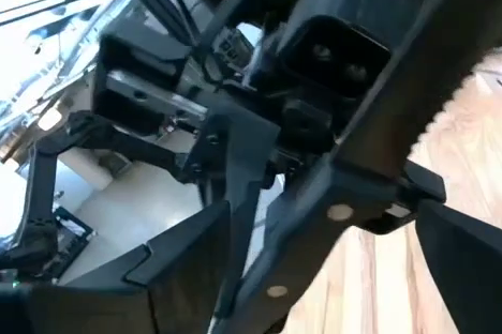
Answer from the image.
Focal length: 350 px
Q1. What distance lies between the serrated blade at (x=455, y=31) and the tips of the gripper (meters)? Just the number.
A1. 0.063

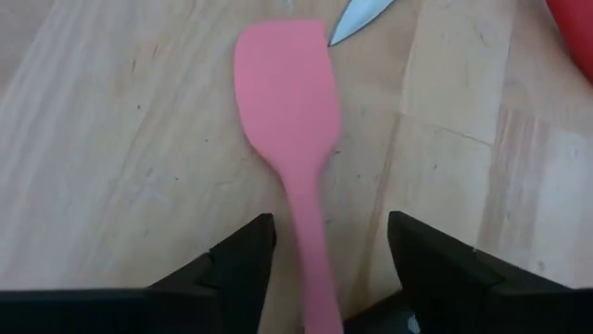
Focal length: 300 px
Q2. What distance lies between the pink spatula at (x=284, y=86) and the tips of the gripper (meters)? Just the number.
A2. 0.051

